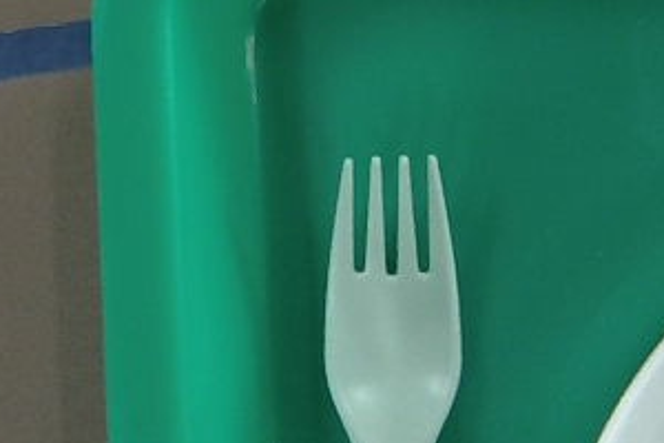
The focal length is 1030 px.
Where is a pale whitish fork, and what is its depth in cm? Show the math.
Pixel: (384, 333)
Opposite edges: (326, 377), (459, 377)
Apparent size = 459 − 326 = 133 px
True size ≈ 2.5 cm
Distance from the camera = focal length × true size ÷ apparent size = 1030 × 2.5 ÷ 133 = 19.4 cm
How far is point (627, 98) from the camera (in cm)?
20.3
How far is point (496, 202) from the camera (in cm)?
20.4
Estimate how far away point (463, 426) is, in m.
0.20
